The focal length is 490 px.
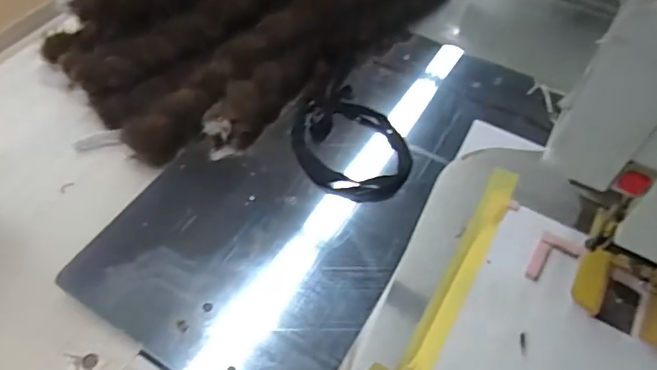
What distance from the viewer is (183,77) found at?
0.513m

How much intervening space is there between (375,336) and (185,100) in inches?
11.09

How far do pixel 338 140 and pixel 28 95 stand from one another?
352 mm

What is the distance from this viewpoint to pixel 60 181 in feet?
1.591

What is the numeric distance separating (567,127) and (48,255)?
0.429 meters

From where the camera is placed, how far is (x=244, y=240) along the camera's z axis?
1.402ft

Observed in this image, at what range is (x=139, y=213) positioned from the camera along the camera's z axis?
44.1 centimetres

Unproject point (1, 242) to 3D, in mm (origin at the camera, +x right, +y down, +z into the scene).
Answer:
(-296, 52, 443)

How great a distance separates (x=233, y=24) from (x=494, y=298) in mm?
372

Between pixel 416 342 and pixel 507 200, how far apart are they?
16.3 cm

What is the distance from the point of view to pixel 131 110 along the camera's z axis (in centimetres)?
50.4

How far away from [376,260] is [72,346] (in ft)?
0.835

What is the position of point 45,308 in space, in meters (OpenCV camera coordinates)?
(-0.233, 0.102, 0.405)

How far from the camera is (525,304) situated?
15.66 inches

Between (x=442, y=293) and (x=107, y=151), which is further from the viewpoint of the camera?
(x=107, y=151)

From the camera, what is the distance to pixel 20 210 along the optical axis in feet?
1.519

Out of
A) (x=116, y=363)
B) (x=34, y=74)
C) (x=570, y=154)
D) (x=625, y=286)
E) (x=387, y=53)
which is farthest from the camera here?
(x=387, y=53)

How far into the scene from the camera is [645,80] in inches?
10.10

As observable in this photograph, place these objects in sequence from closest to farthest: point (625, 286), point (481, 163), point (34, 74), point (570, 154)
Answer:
point (570, 154) → point (625, 286) → point (481, 163) → point (34, 74)

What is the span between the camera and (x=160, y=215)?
0.439 metres

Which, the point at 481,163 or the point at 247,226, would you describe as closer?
the point at 247,226

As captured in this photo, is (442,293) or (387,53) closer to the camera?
(442,293)

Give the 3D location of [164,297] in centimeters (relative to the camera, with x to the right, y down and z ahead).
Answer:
(-13.4, 9.2, 40.2)
